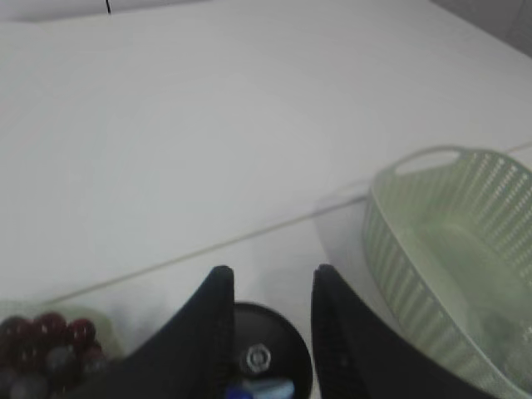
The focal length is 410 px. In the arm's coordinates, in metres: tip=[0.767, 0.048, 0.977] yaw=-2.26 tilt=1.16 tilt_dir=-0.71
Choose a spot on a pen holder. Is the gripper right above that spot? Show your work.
Pen holder: pixel (287, 337)
Spot straight below the gripper: below the picture
Gap right in the picture ≈ 0.017 m
Gap up in the picture ≈ 0.044 m
Picture right, in the arm's axes = (cos(yaw), sin(yaw)) = (cos(-2.26), sin(-2.26)) = (-0.636, -0.772)
Picture up, in the arm's axes = (-sin(yaw), cos(yaw)) = (0.772, -0.636)
Move = gap right × picture right + gap up × picture up = 0.017 × (-0.636, -0.772) + 0.044 × (0.772, -0.636) = (0.023, -0.041) m
New position = tip + move = (0.767, 0.048) + (0.023, -0.041) = (0.790, 0.007) m
Distance to move = √(0.023² + (-0.041)²) = 0.047 m
Lined up (within 0.02 m)? 0.047 ≥ 0.02, so no
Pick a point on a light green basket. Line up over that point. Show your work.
Light green basket: pixel (399, 250)
Spot straight below the gripper: below the picture
Gap right in the picture ≈ 0.101 m
Gap up in the picture ≈ 0.116 m
Picture right, in the arm's axes = (cos(yaw), sin(yaw)) = (cos(-2.26), sin(-2.26)) = (-0.636, -0.772)
Picture up, in the arm's axes = (-sin(yaw), cos(yaw)) = (0.772, -0.636)
Move = gap right × picture right + gap up × picture up = 0.101 × (-0.636, -0.772) + 0.116 × (0.772, -0.636) = (0.025, -0.152) m
New position = tip + move = (0.767, 0.048) + (0.025, -0.152) = (0.792, -0.104) m
Distance to move = √(0.025² + (-0.152)²) = 0.154 m
Lined up already (within 0.02 m)? 0.154 ≥ 0.02, so no
